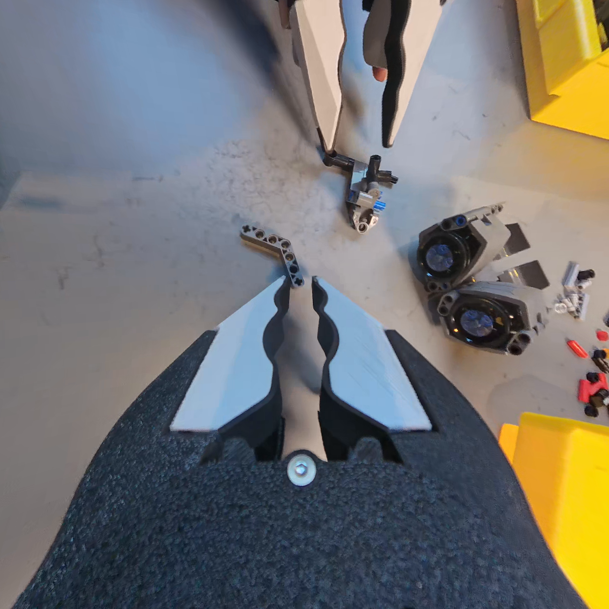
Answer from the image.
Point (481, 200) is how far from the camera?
7.9 in from the camera.
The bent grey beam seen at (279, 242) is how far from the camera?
6.1 in from the camera.
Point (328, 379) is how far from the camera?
3.0 in from the camera.
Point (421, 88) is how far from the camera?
8.1 in from the camera.
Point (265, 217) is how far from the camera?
6.3 in from the camera.
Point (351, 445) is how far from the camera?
2.9 in from the camera.
